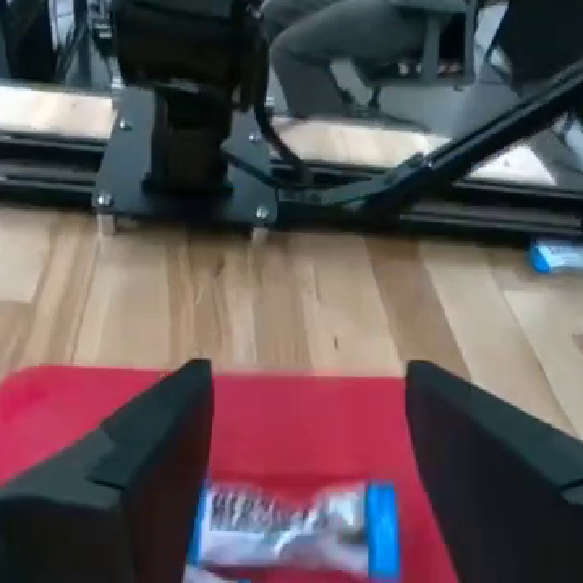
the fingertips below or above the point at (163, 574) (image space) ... above
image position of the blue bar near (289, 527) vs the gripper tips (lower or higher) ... lower
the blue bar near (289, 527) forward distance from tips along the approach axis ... 69 millimeters
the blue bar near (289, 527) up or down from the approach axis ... down
